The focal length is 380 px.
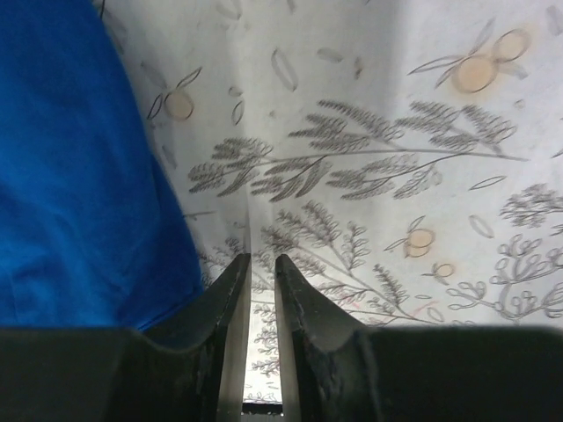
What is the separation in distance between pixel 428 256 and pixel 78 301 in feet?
0.441

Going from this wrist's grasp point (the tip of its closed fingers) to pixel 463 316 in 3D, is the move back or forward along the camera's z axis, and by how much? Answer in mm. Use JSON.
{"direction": "forward", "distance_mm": 19}

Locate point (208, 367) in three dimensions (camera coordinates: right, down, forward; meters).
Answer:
(-0.010, 0.021, 0.051)

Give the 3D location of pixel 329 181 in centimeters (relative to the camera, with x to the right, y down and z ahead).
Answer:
(1.6, -1.0, 13.3)

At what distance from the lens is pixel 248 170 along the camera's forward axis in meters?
0.131

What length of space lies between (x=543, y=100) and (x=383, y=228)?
63 mm

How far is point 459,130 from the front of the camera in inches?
4.83

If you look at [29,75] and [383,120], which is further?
[383,120]

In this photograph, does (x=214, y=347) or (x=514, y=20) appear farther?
(x=514, y=20)

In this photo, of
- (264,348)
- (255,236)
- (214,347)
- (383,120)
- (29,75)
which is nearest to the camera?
(214,347)

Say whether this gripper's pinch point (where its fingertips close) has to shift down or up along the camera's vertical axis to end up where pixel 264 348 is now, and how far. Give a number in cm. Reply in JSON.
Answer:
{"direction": "down", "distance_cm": 4.7}

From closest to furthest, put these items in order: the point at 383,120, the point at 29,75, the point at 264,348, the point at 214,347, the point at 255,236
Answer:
1. the point at 214,347
2. the point at 29,75
3. the point at 383,120
4. the point at 255,236
5. the point at 264,348

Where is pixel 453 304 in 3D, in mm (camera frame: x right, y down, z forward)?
(73, 40, 165)

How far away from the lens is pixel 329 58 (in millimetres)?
111

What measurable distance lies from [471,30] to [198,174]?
0.093 metres

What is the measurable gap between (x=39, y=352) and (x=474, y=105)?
0.126m

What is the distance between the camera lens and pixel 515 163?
0.129m

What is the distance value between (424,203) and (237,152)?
0.069 meters

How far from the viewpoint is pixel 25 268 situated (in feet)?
0.431

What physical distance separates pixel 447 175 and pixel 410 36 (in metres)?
0.048

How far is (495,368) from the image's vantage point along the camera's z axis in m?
0.033

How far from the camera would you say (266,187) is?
0.135 m

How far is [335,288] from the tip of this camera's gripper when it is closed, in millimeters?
35

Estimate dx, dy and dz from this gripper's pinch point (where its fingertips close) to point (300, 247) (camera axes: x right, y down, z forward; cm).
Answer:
(1.5, -0.6, 0.0)

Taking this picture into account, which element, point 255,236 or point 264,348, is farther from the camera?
point 264,348

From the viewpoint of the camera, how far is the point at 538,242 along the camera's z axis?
0.478 feet

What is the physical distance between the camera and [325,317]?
0.279 feet
